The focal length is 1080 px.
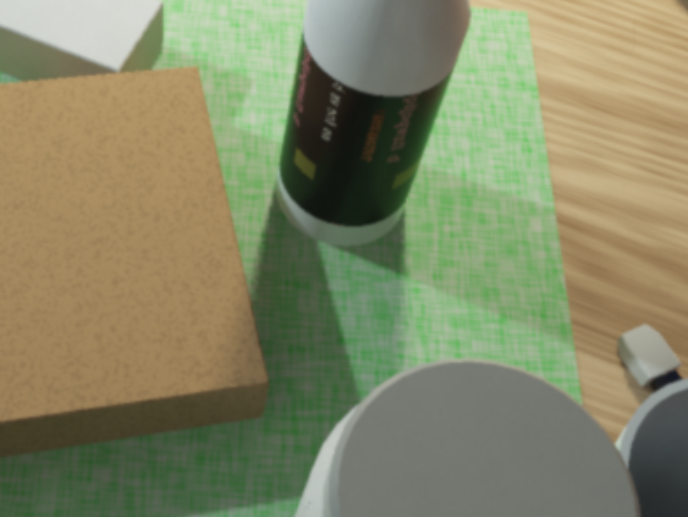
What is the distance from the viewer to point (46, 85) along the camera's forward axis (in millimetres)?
444

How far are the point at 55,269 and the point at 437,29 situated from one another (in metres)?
0.17

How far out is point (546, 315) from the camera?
461 millimetres

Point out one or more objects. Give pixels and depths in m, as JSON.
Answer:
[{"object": "bottle", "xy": [375, 58], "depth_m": 0.366}, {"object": "plug", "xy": [648, 357], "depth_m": 0.447}, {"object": "box", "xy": [27, 271], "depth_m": 0.397}]

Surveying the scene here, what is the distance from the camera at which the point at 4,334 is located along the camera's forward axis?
382 millimetres

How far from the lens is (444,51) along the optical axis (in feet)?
1.22

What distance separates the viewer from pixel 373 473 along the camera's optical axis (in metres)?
0.27

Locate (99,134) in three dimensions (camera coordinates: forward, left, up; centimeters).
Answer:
(43.5, 10.0, 5.1)

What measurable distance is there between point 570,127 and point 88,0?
0.23m

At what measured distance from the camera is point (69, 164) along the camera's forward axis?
0.42 m

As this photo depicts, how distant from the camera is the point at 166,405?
384 millimetres

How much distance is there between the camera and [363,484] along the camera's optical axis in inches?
10.41

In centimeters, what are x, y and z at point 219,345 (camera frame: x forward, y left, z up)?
(39.3, 4.6, -3.2)
